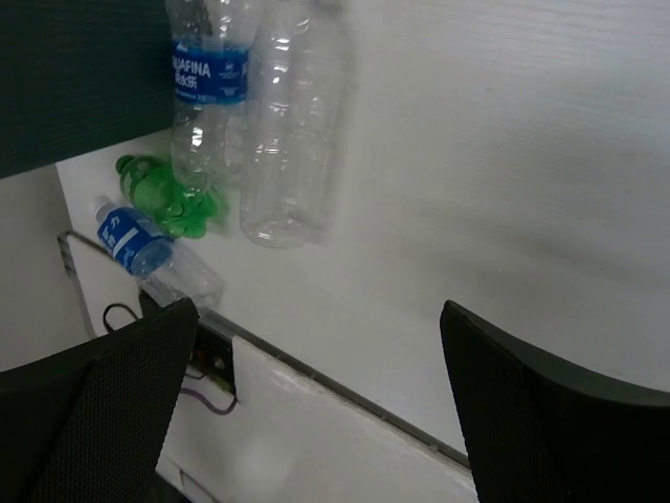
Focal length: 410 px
[request] Looking down from my wrist, is the green bottle off to my left?
[reply] yes
[request] Range to the green bottle? No need to be exact.
[reply] around 397 mm
